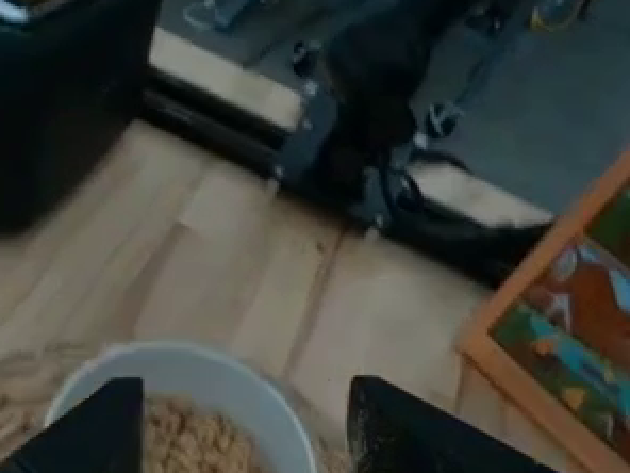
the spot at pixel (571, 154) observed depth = 311.0 cm
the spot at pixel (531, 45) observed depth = 386.2 cm
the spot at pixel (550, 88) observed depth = 355.1 cm
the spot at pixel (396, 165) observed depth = 71.8 cm
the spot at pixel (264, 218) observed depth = 65.8 cm
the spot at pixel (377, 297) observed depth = 64.0 cm
